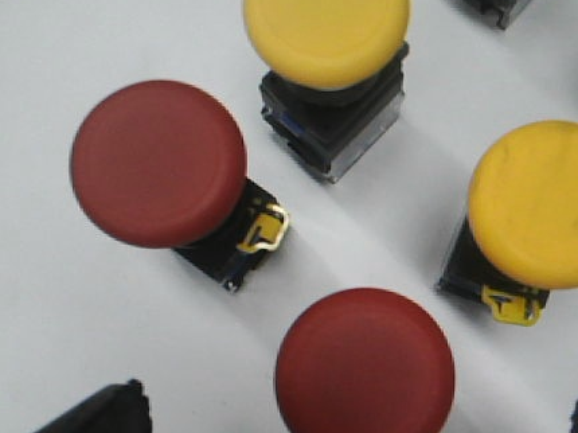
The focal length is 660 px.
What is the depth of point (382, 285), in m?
0.217
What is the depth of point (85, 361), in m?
0.211
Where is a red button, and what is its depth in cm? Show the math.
Position in the image: (366, 362)
Endpoints: (276, 379), (453, 379)
Span in the image = 453 − 276 = 177 px
Actual span ≈ 3.8 cm
Distance from the camera = focal length × actual span ÷ span in the image = 660 × 3.8 ÷ 177 = 14.2 cm
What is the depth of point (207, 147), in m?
0.145
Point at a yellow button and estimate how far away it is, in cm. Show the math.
Position in the image: (327, 35)
Endpoints: (249, 36), (403, 36)
Span in the image = 403 − 249 = 154 px
Actual span ≈ 3.5 cm
Distance from the camera = focal length × actual span ÷ span in the image = 660 × 3.5 ÷ 154 = 15.0 cm
